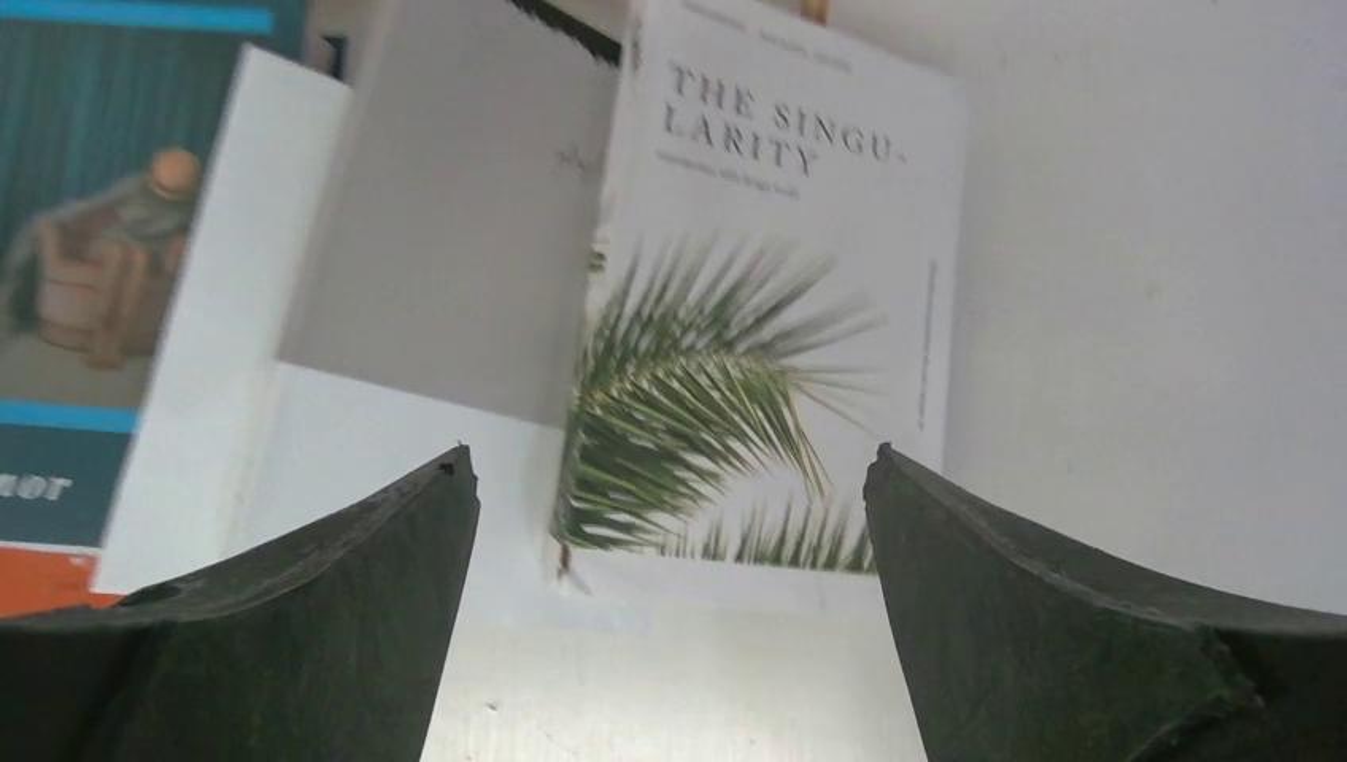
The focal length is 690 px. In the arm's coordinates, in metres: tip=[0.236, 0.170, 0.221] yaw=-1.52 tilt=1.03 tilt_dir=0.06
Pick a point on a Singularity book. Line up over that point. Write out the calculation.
Singularity book: pixel (796, 238)
Going straight down, the gripper lands at: (682, 466)
Gap right in the picture: about 0.052 m
Gap up in the picture: about 0.101 m
Picture right, in the arm's axes = (cos(yaw), sin(yaw)) = (cos(-1.52), sin(-1.52)) = (0.051, -0.999)
Picture up, in the arm's axes = (-sin(yaw), cos(yaw)) = (0.999, 0.051)
Move = gap right * picture right + gap up * picture up = 0.052 * (0.051, -0.999) + 0.101 * (0.999, 0.051) = (0.104, -0.047) m
Goal = tip + move = (0.236, 0.170) + (0.104, -0.047) = (0.340, 0.123) m
Distance to move = sqrt(0.104^2 + (-0.047)^2) = 0.114 m
Lined up already (within 0.02 m)? 0.114 >= 0.02, so no
